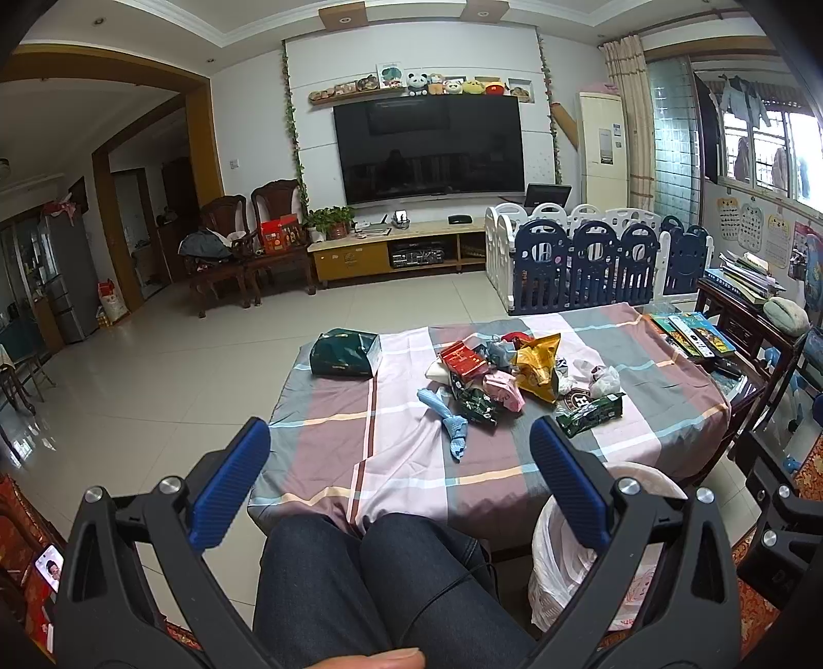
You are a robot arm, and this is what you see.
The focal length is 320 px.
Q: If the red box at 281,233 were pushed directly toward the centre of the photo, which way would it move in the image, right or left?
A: right
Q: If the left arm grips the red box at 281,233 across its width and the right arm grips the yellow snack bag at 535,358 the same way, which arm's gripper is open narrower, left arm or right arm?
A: right arm
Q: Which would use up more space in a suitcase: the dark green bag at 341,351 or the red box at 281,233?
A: the red box
